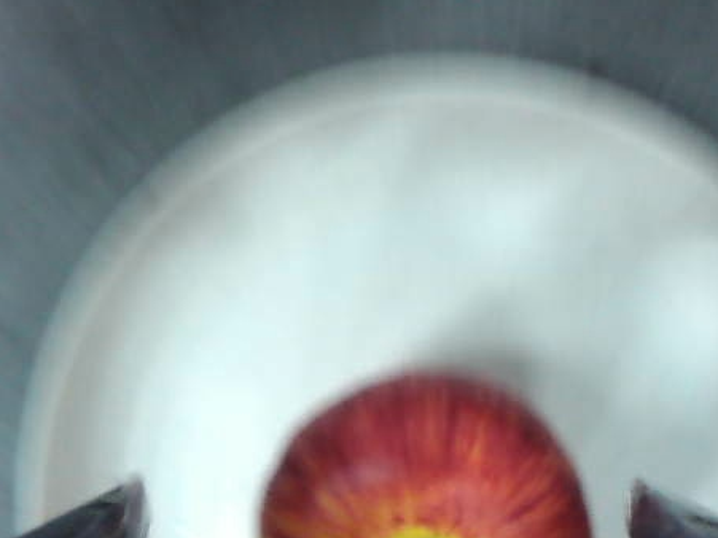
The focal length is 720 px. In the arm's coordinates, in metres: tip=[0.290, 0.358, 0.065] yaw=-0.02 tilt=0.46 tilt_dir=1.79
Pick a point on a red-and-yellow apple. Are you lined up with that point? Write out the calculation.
Red-and-yellow apple: pixel (425, 537)
Going straight down, the gripper lands at: (391, 499)
Gap right in the picture ≈ 0.007 m
Gap up in the picture ≈ -0.005 m
Picture right, in the arm's axes = (cos(yaw), sin(yaw)) = (cos(-0.02), sin(-0.02)) = (1.000, -0.020)
Picture up, in the arm's axes = (-sin(yaw), cos(yaw)) = (0.020, 1.000)
Move = gap right · picture right + gap up · picture up = 0.007 · (1.000, -0.020) + (-0.005) · (0.020, 1.000) = (0.007, -0.005) m
New position = tip + move = (0.290, 0.358) + (0.007, -0.005) = (0.297, 0.353) m
Distance to move = √(0.007² + (-0.005)²) = 0.009 m
Lined up (within 0.02 m)? 0.009 < 0.02, so yes
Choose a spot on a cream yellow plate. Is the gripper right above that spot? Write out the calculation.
Cream yellow plate: pixel (187, 298)
Going straight down, the gripper lands at: (391, 499)
Gap right in the picture ≈ -0.062 m
Gap up in the picture ≈ 0.047 m
Picture right, in the arm's axes = (cos(yaw), sin(yaw)) = (cos(-0.02), sin(-0.02)) = (1.000, -0.020)
Picture up, in the arm's axes = (-sin(yaw), cos(yaw)) = (0.020, 1.000)
Move = gap right · picture right + gap up · picture up = -0.062 · (1.000, -0.020) + 0.047 · (0.020, 1.000) = (-0.061, 0.048) m
New position = tip + move = (0.290, 0.358) + (-0.061, 0.048) = (0.229, 0.406) m
Distance to move = √((-0.061)² + 0.048²) = 0.078 m
Lined up (within 0.02 m)? 0.078 ≥ 0.02, so no
